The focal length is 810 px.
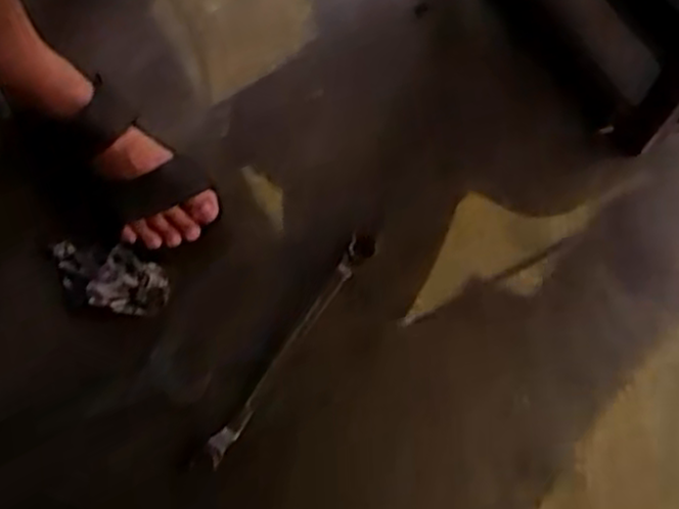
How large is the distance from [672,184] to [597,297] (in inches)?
6.03

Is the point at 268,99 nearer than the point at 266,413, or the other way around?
the point at 266,413

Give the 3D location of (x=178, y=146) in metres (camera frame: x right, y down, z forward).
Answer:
(-0.165, -0.111, 0.832)

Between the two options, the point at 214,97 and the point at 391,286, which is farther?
the point at 214,97

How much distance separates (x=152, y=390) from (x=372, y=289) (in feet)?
0.759

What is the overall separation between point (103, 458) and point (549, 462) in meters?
0.407

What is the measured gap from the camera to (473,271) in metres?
0.801

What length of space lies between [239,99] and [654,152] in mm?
439

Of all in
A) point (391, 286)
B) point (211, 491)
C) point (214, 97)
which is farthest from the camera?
point (214, 97)

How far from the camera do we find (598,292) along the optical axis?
0.779 meters

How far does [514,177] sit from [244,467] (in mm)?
393

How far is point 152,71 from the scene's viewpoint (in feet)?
2.814

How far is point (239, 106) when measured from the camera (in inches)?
34.41

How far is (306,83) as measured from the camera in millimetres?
880

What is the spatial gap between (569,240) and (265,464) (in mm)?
363

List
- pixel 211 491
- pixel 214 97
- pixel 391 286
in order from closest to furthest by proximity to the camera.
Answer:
pixel 211 491, pixel 391 286, pixel 214 97

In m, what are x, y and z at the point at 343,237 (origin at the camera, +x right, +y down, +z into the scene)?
(0.004, -0.017, 0.799)

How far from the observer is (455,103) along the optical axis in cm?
86.5

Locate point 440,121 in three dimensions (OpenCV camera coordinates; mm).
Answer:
(107, -141, 859)

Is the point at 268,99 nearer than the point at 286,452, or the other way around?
the point at 286,452

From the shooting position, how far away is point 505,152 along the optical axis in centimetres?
84.5

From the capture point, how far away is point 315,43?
2.965 feet

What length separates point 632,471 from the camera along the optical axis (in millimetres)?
734
